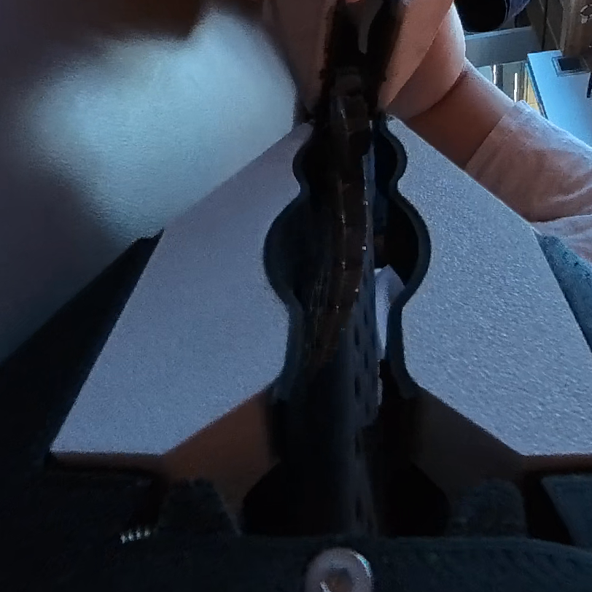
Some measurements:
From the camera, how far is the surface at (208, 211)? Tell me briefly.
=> Along the camera's viewing axis, the surface at (208, 211) is 10.3 centimeters out.
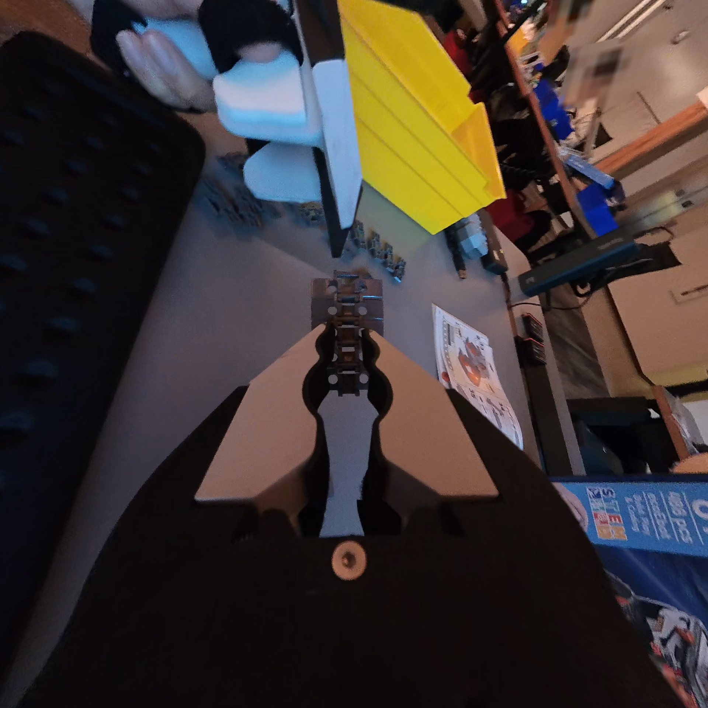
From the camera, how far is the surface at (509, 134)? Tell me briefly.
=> Along the camera's viewing axis, the surface at (509, 134) is 262.1 centimeters out.
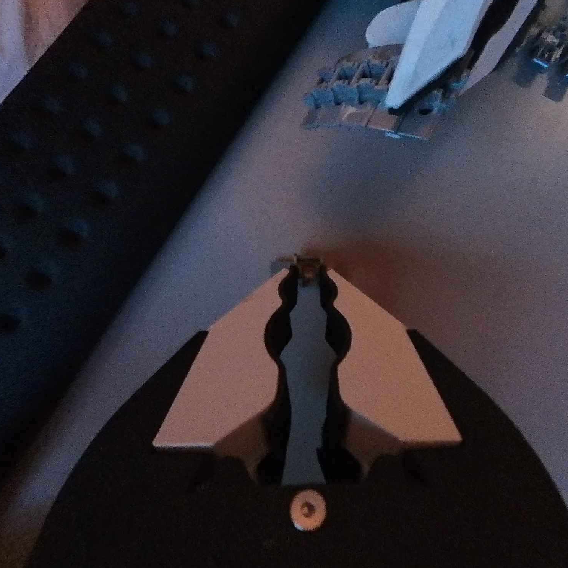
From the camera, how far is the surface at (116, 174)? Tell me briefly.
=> Along the camera's viewing axis, the surface at (116, 174) is 15.1 centimeters out.
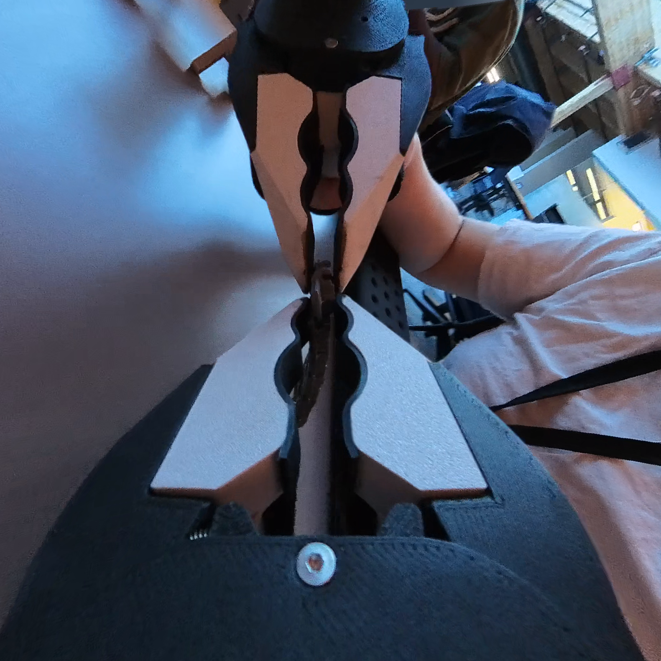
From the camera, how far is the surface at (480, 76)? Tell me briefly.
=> Along the camera's viewing axis, the surface at (480, 76) is 93.1 centimeters out.
